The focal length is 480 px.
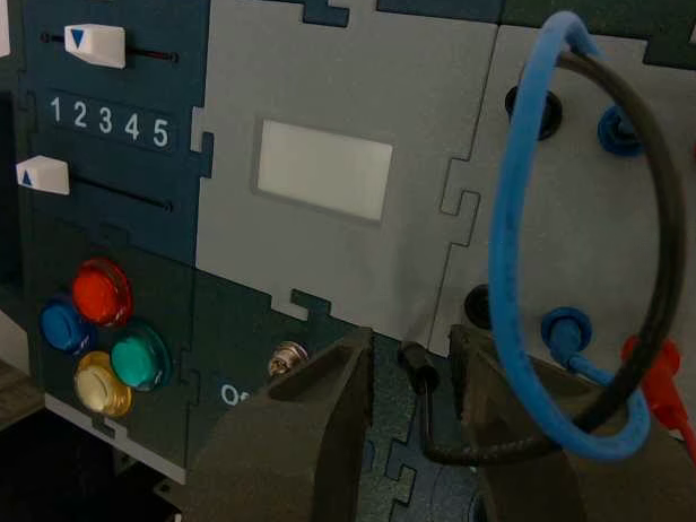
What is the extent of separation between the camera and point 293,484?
0.070 metres

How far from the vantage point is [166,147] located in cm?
18.8

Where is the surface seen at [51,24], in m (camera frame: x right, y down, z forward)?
(-0.119, -0.096, 0.202)

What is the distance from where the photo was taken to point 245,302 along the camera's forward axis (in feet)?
0.615

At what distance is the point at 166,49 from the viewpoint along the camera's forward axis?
178 mm

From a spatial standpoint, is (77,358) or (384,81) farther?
(77,358)

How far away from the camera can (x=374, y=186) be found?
15.3cm

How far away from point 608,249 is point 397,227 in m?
0.061

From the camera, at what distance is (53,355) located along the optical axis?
253mm

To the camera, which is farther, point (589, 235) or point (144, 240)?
point (144, 240)

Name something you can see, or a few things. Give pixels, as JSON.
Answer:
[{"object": "empty black socket", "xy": [479, 307]}, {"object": "black wire", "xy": [675, 216]}, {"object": "blue lead", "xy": [502, 250]}]

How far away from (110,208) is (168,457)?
0.385 feet

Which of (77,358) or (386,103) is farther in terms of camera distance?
(77,358)

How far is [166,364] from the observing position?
21.4 centimetres

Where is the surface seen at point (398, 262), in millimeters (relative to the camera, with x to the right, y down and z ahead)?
(17, 1, 154)

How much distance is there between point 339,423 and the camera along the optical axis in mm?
90

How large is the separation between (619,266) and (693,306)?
0.067 ft

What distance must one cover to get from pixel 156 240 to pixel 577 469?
179 millimetres
